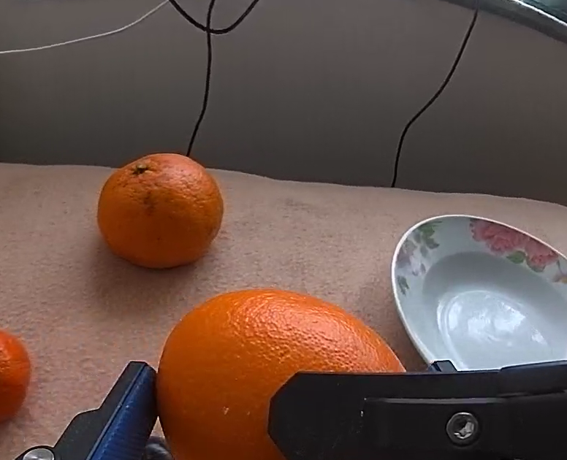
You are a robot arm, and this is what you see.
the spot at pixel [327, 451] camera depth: 2.8 inches
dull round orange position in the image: [159, 209]
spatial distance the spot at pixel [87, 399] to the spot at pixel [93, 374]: 0.5 inches
